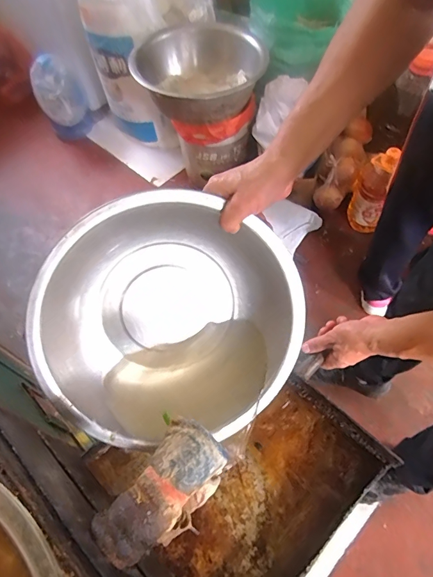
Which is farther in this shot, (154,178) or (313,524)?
(154,178)

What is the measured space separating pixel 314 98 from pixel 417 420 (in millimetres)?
1065

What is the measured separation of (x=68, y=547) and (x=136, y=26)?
1.697 metres

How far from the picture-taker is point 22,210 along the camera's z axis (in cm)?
178.6

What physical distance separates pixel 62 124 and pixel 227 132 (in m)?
0.935

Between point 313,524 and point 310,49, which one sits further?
point 310,49

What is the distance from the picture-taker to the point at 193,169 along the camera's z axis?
65.73 inches

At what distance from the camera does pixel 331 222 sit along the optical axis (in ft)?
4.991

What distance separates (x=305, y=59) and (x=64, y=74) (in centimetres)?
105.6

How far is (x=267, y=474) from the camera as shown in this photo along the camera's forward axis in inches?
22.74

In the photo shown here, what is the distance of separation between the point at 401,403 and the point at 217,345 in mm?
868

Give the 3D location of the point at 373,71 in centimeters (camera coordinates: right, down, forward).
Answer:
(17.0, -23.5, 42.7)

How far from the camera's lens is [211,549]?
535 mm

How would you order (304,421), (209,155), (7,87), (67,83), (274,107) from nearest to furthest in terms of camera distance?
(304,421)
(274,107)
(209,155)
(67,83)
(7,87)

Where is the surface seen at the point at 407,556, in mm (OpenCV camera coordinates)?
(510, 719, 1055)

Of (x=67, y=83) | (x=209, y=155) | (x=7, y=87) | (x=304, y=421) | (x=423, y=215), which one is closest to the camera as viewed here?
(x=304, y=421)

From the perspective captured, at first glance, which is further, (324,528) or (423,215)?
(423,215)

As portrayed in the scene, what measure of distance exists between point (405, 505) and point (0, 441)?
1.140 m

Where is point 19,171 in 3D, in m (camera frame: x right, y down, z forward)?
(-1.065, -0.636, 2.131)

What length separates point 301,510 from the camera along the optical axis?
550 millimetres

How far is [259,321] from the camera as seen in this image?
600mm

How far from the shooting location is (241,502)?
22.24 inches

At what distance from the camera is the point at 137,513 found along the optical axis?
0.355 metres
